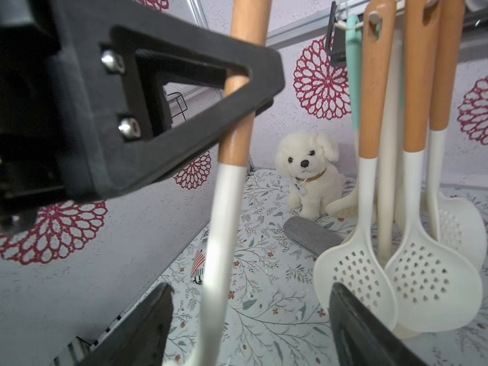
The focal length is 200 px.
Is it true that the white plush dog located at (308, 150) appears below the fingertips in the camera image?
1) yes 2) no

2

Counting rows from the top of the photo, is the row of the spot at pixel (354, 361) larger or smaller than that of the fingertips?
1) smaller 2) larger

2

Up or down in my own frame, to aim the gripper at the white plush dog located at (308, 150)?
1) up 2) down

2

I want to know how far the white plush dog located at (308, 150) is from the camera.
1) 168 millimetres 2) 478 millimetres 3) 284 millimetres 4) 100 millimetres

2

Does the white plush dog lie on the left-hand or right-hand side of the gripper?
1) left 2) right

2

